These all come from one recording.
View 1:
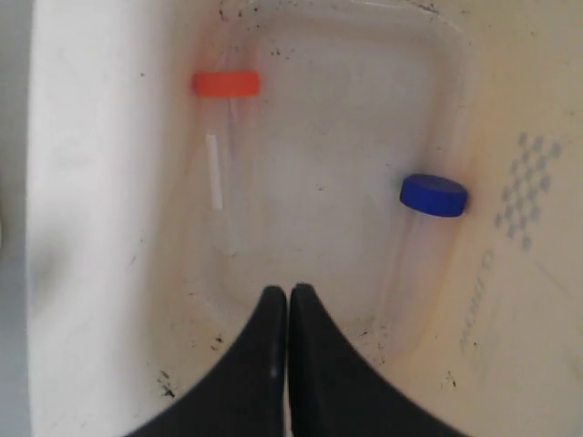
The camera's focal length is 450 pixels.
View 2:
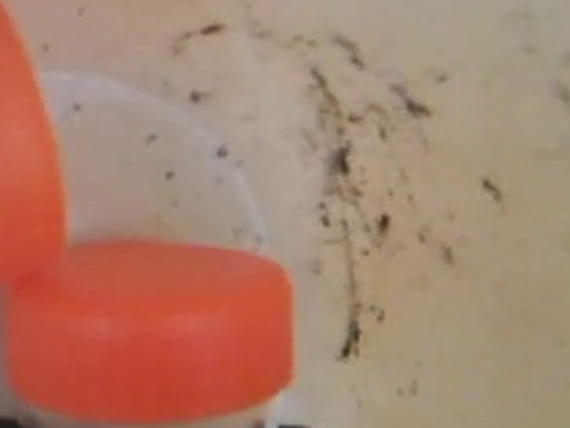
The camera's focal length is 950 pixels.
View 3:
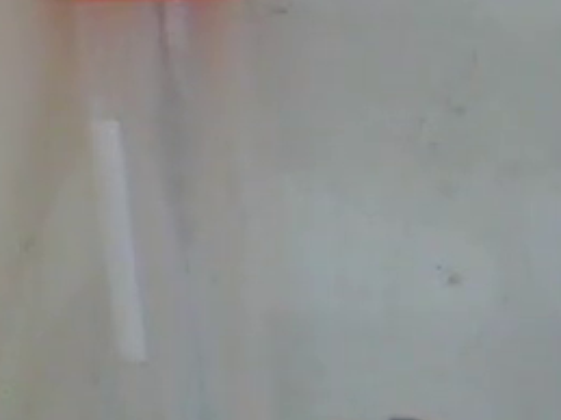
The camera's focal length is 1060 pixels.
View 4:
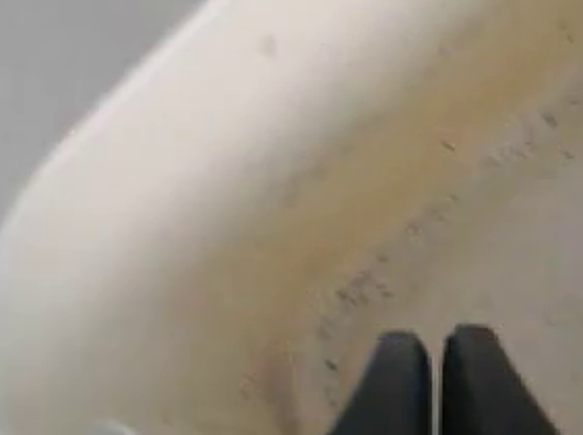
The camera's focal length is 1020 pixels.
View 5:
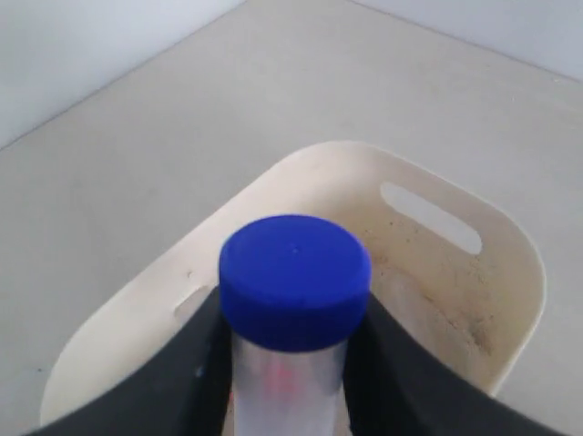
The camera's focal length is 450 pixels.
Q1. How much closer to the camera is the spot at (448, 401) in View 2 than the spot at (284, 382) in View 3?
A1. 0.090m.

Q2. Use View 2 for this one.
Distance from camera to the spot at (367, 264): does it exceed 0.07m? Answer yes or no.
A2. Yes.

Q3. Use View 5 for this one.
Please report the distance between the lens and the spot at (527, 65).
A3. 0.529m.

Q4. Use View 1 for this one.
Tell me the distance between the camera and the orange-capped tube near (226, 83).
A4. 0.233m.

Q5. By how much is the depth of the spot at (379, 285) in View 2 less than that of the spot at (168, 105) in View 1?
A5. 0.088m.

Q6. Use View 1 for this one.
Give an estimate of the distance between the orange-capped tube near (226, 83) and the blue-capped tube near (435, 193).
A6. 0.122m.

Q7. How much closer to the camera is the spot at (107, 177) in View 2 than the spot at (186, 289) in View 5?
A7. 0.174m.

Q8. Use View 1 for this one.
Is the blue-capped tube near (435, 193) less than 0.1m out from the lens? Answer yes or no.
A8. No.

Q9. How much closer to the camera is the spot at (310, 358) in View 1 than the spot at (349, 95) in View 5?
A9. 0.483m.

